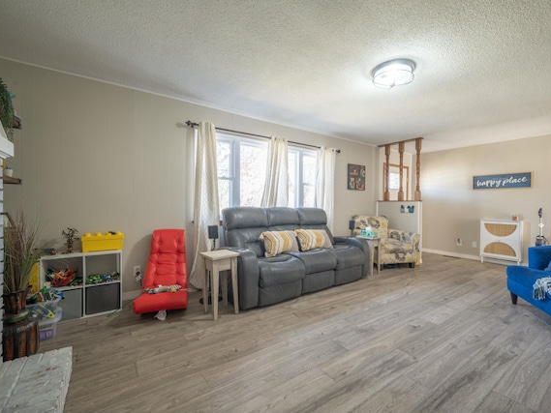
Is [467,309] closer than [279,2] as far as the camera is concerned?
No

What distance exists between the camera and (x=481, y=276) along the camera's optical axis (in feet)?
13.1

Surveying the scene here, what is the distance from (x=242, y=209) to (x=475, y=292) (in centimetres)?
333

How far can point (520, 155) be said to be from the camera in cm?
476

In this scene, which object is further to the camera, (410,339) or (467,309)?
(467,309)

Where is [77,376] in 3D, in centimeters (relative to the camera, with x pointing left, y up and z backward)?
(130, -113, -169)

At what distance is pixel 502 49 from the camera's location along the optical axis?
82.7 inches

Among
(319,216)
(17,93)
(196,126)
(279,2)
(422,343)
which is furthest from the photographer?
(319,216)

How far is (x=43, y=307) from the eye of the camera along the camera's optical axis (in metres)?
2.15

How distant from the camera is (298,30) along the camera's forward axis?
6.45ft

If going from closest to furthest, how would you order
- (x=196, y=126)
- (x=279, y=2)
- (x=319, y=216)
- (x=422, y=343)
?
(x=279, y=2)
(x=422, y=343)
(x=196, y=126)
(x=319, y=216)

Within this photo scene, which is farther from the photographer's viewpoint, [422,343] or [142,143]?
[142,143]

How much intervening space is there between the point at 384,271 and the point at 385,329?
223 cm

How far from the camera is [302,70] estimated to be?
2550 mm

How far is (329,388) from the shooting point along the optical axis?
156cm

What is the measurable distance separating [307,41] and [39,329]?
325 cm

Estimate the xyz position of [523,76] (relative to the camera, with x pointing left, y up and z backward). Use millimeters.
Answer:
(-2596, 1356, -2527)

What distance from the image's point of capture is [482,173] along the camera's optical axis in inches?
205

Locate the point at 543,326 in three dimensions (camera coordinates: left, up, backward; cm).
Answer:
(-257, -115, -231)

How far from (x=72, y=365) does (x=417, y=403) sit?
229 centimetres

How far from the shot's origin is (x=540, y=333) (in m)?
2.19

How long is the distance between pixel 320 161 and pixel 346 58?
2.36 m

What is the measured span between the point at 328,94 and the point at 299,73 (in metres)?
0.66
